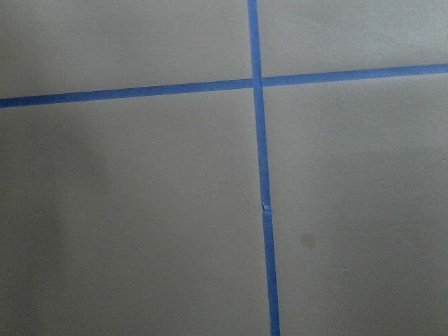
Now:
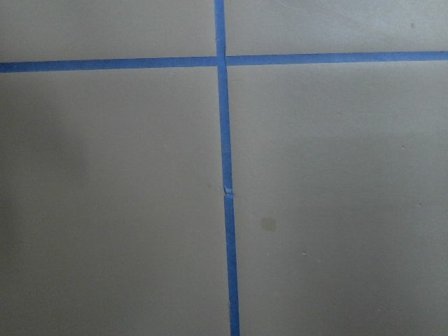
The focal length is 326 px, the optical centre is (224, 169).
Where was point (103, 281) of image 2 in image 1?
[149, 296]
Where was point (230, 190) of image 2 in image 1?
[268, 206]
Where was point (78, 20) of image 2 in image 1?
[123, 52]
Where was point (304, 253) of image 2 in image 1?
[344, 268]
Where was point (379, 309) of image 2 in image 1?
[425, 327]
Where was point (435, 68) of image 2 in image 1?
out of view
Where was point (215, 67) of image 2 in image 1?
[252, 89]
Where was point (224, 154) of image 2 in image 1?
[261, 172]
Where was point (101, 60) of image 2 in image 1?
[145, 87]
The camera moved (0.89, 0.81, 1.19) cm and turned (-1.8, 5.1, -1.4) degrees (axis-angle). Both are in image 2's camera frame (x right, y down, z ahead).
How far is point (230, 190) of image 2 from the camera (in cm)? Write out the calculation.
Same point in image 1: (268, 206)
Lens distortion: small
Corrected for the turn = (268, 206) rotated by (1.8, -5.1, 1.4) degrees = (238, 196)
Disparity in x = 238 - 230 = 8 px, too small to triangulate
Depth ≈ 33.7 cm
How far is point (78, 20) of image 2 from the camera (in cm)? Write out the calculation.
Same point in image 1: (123, 52)
Lens distortion: small
Corrected for the turn = (123, 52) rotated by (1.8, -5.1, 1.4) degrees = (92, 33)
Disparity in x = 92 - 78 = 14 px
Pixels from centre = 92 - 224 = -132 px
Depth = (focal length * move right - pixels from centre * move ahead) / disparity = (326 * 0.89 - (-132) * 1.19) / 14 = (290.14 - (-157.08)) / 14 = 447.22 / 14 = 31.9 cm
